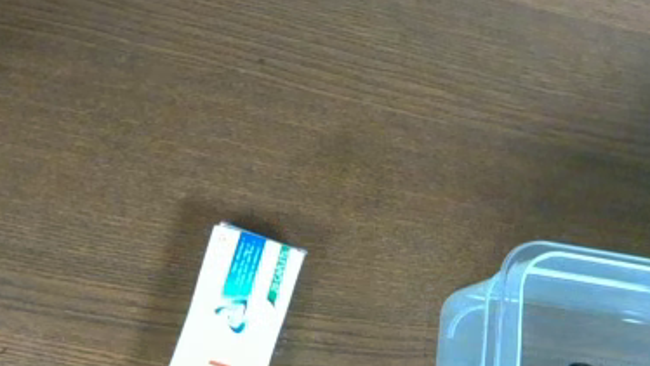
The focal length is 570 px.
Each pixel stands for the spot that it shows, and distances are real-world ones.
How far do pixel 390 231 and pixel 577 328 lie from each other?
5.07 inches

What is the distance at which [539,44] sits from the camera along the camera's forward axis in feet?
1.35

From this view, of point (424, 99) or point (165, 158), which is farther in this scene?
point (424, 99)

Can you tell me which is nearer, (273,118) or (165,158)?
(165,158)

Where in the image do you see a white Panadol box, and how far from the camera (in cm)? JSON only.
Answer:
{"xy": [223, 354], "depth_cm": 27.6}

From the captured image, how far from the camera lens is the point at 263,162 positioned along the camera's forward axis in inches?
13.52

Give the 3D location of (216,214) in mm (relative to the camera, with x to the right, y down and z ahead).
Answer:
(-64, 18, 328)

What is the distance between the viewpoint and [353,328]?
0.32m

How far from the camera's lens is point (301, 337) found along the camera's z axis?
316mm

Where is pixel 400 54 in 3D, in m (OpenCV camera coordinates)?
(0.050, -0.086, 0.386)

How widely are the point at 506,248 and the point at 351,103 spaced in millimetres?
134

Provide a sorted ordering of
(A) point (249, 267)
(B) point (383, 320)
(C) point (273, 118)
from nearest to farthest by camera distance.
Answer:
(A) point (249, 267) → (B) point (383, 320) → (C) point (273, 118)

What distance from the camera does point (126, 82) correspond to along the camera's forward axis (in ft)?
1.12

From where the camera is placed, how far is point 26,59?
333mm

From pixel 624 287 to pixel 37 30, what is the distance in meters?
0.36

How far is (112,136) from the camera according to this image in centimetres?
32.9

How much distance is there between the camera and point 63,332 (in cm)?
29.1

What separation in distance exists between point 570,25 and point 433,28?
107 mm
